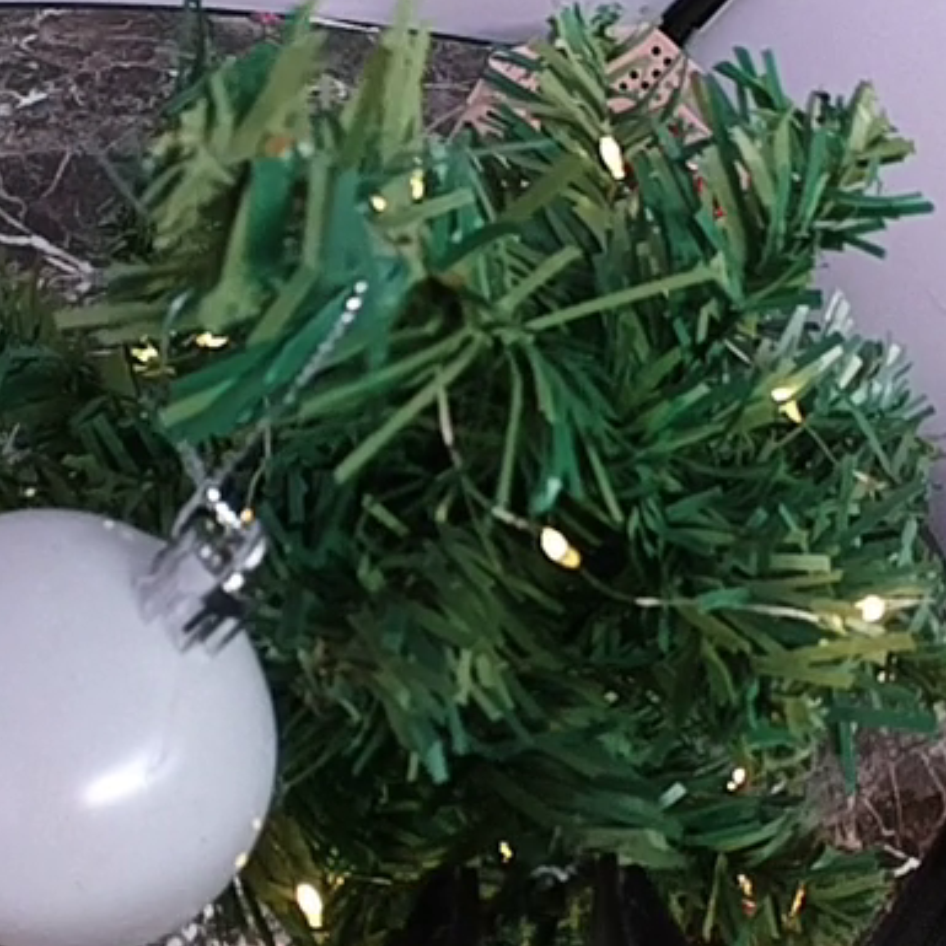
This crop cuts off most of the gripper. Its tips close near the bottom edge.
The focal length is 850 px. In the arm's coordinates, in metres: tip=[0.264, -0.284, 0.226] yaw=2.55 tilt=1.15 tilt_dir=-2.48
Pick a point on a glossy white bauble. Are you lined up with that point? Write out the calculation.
Glossy white bauble: at (57, 728)
Where the gripper would land if it went straight down: (539, 902)
Error right in the image: about -0.059 m
Error up in the image: about 0.006 m
Image right, in the arm's axes = (cos(yaw), sin(yaw)) = (cos(2.55), sin(2.55)) = (-0.830, 0.558)
Image up, in the arm's axes = (-sin(yaw), cos(yaw)) = (-0.558, -0.830)
Move = error right * image right + error up * image up = -0.059 * (-0.830, 0.558) + 0.006 * (-0.558, -0.830) = (0.046, -0.038) m
New position = tip + move = (0.264, -0.284) + (0.046, -0.038) = (0.310, -0.322) m
Length of the move = sqrt(0.046^2 + (-0.038)^2) = 0.060 m
Lined up (within 0.02 m)? 0.060 >= 0.02, so no
